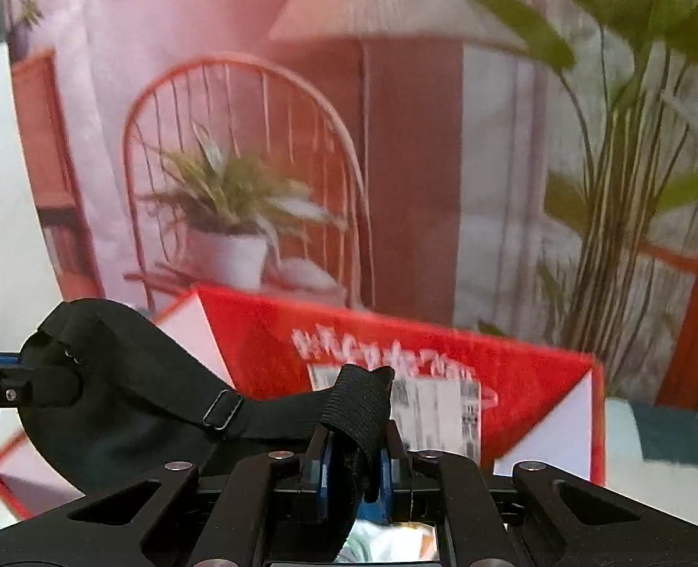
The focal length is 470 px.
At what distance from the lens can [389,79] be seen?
0.497 metres

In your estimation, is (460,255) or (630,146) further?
(460,255)

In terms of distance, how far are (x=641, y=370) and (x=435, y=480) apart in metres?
0.566

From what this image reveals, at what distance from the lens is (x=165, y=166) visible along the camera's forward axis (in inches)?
26.85

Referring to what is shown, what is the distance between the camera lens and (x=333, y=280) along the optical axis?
0.663 m

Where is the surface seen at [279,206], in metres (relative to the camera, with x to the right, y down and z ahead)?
(-0.095, -0.107, 0.634)

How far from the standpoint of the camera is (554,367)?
0.916ft

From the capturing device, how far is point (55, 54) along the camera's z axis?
665mm

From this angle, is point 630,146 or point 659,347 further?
point 659,347

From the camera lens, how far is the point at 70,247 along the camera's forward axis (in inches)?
34.44

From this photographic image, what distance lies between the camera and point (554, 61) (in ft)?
1.369

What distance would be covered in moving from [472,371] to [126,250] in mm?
717

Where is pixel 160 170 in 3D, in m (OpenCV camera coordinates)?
(-0.297, -0.182, 0.689)

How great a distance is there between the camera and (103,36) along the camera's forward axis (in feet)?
2.003

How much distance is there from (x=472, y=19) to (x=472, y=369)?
363mm

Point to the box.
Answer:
(534, 380)

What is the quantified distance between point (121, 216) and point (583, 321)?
762 mm

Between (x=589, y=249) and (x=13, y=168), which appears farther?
(x=13, y=168)
